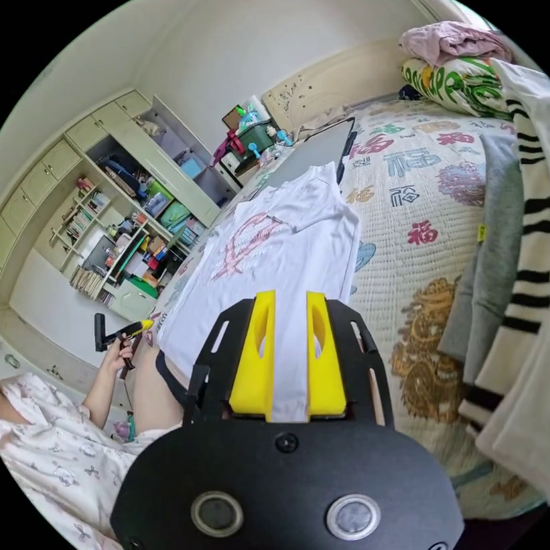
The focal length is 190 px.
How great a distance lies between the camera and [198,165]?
9.411ft

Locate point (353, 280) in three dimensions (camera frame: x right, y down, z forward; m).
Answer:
(0.128, 0.007, 0.293)

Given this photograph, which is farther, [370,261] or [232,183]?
[232,183]

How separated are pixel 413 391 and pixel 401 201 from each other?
36.1 centimetres

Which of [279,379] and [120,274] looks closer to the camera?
[279,379]

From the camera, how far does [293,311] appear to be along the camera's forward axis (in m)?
0.318

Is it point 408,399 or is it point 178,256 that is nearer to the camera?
point 408,399

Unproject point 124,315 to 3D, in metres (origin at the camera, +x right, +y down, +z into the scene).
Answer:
(-2.054, 0.471, 2.055)

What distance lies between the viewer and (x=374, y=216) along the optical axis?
354mm

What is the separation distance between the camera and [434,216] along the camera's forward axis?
25.9 centimetres

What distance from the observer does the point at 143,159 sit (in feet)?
7.142

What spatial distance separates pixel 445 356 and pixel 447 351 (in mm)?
13

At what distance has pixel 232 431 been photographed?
4.2cm

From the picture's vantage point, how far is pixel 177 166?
2.587m

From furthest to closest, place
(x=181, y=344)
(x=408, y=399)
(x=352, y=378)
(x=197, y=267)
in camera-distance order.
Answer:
(x=197, y=267) → (x=181, y=344) → (x=408, y=399) → (x=352, y=378)

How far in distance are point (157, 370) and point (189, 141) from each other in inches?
136.55

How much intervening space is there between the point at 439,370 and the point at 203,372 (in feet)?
0.766

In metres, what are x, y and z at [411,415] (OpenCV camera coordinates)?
(0.148, 0.147, 0.133)

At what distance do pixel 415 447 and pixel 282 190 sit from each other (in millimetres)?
802

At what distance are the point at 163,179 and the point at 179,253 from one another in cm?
119.8

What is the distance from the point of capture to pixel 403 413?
0.458ft

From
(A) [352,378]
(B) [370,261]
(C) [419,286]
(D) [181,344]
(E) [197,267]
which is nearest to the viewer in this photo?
(A) [352,378]

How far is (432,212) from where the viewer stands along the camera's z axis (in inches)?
10.51
